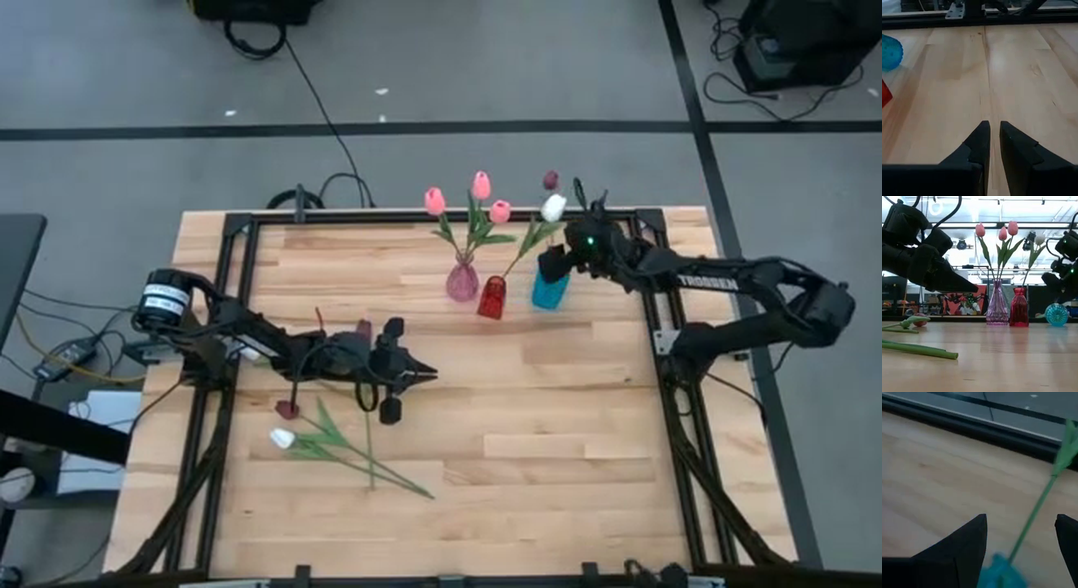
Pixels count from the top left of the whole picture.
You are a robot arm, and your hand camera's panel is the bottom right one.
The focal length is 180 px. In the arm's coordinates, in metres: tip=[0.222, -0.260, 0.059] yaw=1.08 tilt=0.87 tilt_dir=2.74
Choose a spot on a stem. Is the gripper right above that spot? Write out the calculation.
Stem: pixel (1035, 514)
Spot straight below the gripper: (1025, 545)
Offset right in the picture ≈ 0.013 m
Offset up in the picture ≈ 0.032 m
Picture right, in the arm's axes = (cos(yaw), sin(yaw)) = (cos(1.08), sin(1.08)) = (0.471, 0.882)
Picture up, in the arm's axes = (-sin(yaw), cos(yaw)) = (-0.882, 0.471)
Move = offset right × picture right + offset up × picture up = 0.013 × (0.471, 0.882) + 0.032 × (-0.882, 0.471) = (-0.022, 0.027) m
New position = tip + move = (0.222, -0.260) + (-0.022, 0.027) = (0.200, -0.233) m
Length of the move = √((-0.022)² + 0.027²) = 0.035 m
Lined up (within 0.02 m)? 0.035 ≥ 0.02, so no
